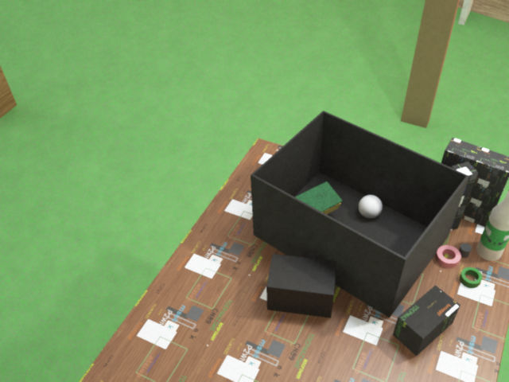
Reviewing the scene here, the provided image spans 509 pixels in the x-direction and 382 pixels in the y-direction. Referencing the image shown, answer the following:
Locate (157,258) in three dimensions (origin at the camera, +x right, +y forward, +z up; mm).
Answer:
(-441, 2506, -304)

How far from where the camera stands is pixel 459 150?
1.348 metres

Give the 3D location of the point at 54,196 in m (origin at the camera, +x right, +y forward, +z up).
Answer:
(-1.011, 2.796, -0.026)

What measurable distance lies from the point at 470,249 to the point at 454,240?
5.8 cm

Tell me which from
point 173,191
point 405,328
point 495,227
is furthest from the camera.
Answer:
point 173,191

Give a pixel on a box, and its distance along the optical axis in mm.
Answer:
(301, 286), 1216 mm

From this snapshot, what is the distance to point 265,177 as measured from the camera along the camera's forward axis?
1.337 metres

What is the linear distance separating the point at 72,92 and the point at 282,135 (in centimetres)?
135.3

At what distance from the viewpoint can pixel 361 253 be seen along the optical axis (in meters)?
1.186

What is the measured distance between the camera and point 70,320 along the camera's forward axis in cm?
229.7

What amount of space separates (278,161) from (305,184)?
0.217 meters

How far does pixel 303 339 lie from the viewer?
123.2 cm

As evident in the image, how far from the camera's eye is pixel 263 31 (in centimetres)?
383.5

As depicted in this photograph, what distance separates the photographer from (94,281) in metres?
2.429

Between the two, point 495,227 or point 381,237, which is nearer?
point 495,227

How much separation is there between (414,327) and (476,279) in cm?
26.8

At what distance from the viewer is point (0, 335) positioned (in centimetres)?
225.8
